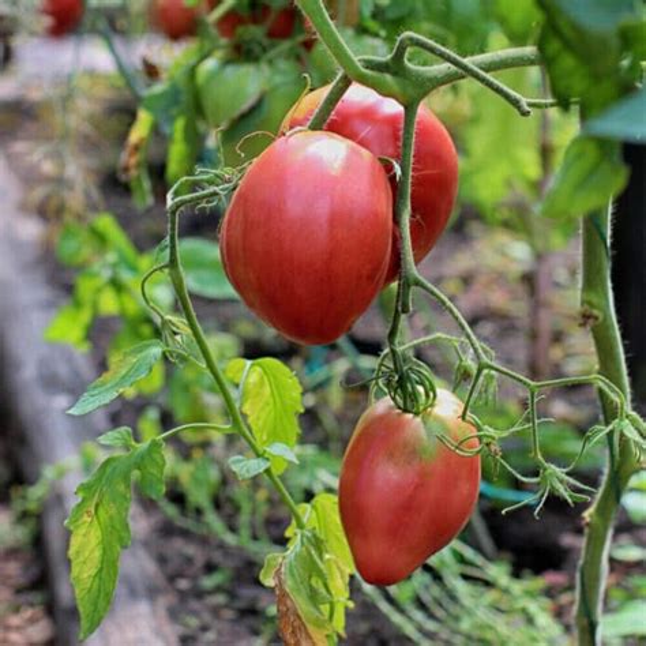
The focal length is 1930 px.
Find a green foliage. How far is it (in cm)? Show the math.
Pixel: (108, 526)
Edge pixels: (81, 638), (136, 444)
Apparent size = √((136 - 81)² + (638 - 444)²) = 202 px
Actual size ≈ 8.5 cm
Depth = focal length × actual size / apparent size = 1930 × 8.5 / 202 = 81.2 cm
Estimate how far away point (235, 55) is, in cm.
118.5
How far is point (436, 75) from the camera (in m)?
0.720
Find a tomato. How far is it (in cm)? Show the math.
Pixel: (310, 235)
Edge pixels: (296, 341), (323, 134)
Apparent size = √((323 - 296)² + (341 - 134)²) = 209 px
Actual size ≈ 7.6 cm
Depth = focal length × actual size / apparent size = 1930 × 7.6 / 209 = 70.2 cm
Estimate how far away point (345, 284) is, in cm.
70.1
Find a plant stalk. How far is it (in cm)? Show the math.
Pixel: (211, 361)
Edge pixels: (168, 209), (301, 528)
Apparent size = √((301 - 168)² + (528 - 209)²) = 346 px
Actual size ≈ 14.1 cm
Depth = focal length × actual size / apparent size = 1930 × 14.1 / 346 = 78.7 cm
